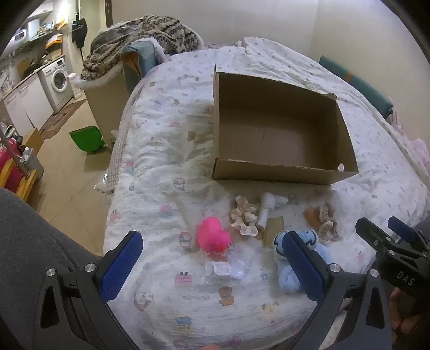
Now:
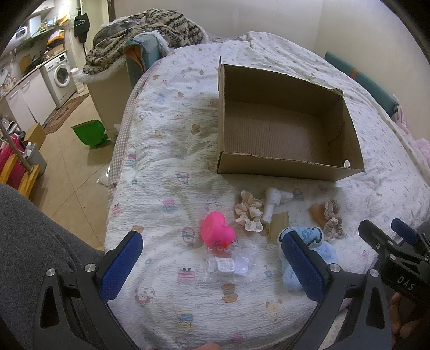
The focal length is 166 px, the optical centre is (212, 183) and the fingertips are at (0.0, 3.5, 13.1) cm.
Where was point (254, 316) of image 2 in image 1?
[251, 318]
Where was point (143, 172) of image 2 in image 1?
[140, 178]
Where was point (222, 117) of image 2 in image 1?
[217, 124]
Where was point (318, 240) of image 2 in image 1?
[312, 242]
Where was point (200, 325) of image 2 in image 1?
[198, 327]
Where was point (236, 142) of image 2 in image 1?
[231, 148]
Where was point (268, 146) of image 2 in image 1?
[262, 152]
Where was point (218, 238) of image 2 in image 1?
[214, 242]
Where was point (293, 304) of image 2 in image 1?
[289, 306]
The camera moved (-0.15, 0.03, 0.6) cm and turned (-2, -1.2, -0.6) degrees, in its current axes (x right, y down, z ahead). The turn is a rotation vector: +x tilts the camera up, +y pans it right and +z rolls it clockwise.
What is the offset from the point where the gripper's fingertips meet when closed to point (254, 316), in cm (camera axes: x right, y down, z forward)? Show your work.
Same point in image 1: (251, 318)
Lens distortion: too large to triangulate
Depth ≈ 15.0 cm
Right of the camera ≈ 5.1 cm
Down from the camera ≈ 16.3 cm
From the fingertips = (right, down, depth) − fingertips = (5.1, 16.3, 15.0) − (0.0, 3.5, 13.1) = (5.1, 12.8, 1.9) cm
Is that point where the fingertips would close? no
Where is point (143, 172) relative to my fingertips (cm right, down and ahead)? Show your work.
Same point in image 1: (140, 178)
Lens distortion: small
With the camera's turn undone = (140, 178) rotated by (2, 1.2, 0.6) degrees = (144, 172)
Parallax in x = 144 − 143 = 1 px, too small to triangulate
Depth ≈ 26.3 cm
Right of the camera ≈ -11.7 cm
Down from the camera ≈ -1.8 cm
From the fingertips = (right, down, depth) − fingertips = (-11.7, -1.8, 26.3) − (0.0, 3.5, 13.1) = (-11.7, -5.3, 13.2) cm
Is that point where the fingertips would close? no
